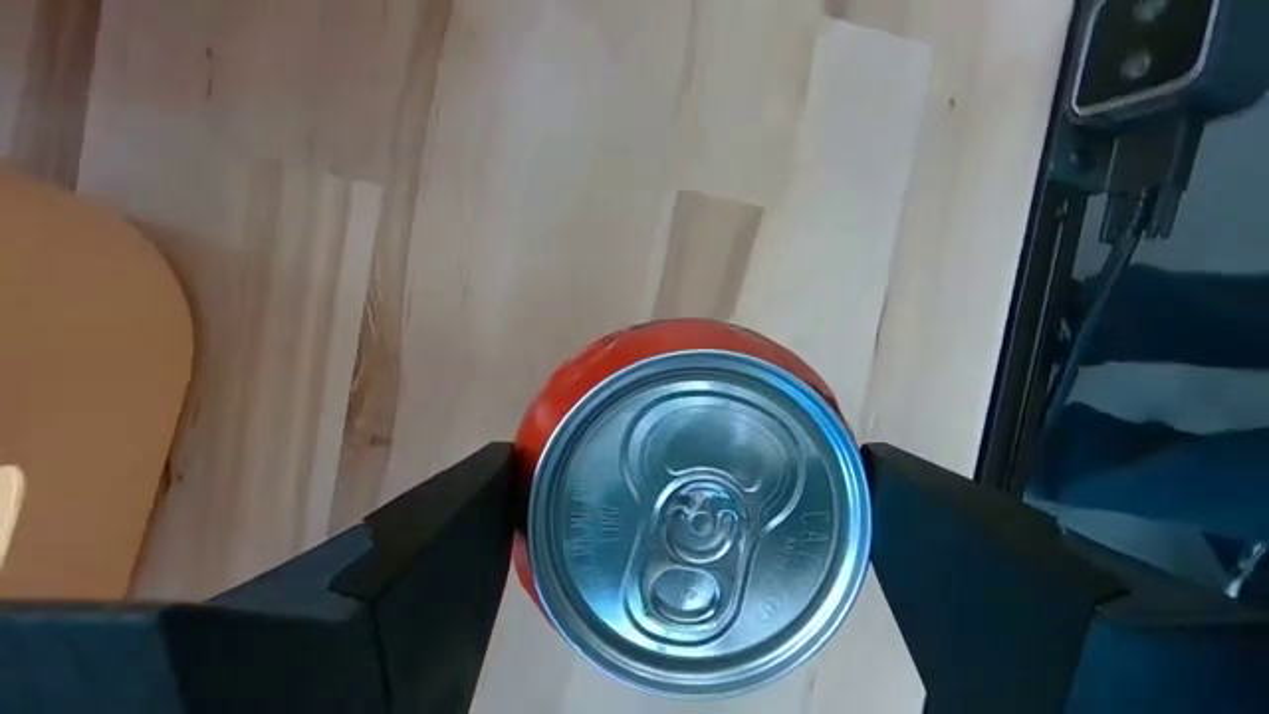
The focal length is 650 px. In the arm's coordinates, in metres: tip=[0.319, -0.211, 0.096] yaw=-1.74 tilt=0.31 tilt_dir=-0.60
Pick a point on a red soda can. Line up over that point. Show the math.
Red soda can: pixel (694, 520)
Going straight down, the gripper lands at: (698, 474)
Offset right in the picture: about -0.003 m
Offset up in the picture: about -0.004 m
Picture right, in the arm's axes = (cos(yaw), sin(yaw)) = (cos(-1.74), sin(-1.74)) = (-0.168, -0.986)
Picture up, in the arm's axes = (-sin(yaw), cos(yaw)) = (0.986, -0.168)
Move = offset right * picture right + offset up * picture up = -0.003 * (-0.168, -0.986) + (-0.004) * (0.986, -0.168) = (-0.003, 0.004) m
Target = tip + move = (0.319, -0.211) + (-0.003, 0.004) = (0.316, -0.207) m
Distance to move = sqrt((-0.003)^2 + 0.004^2) = 0.005 m
Lined up before moving (within 0.02 m)? 0.005 < 0.02, so yes
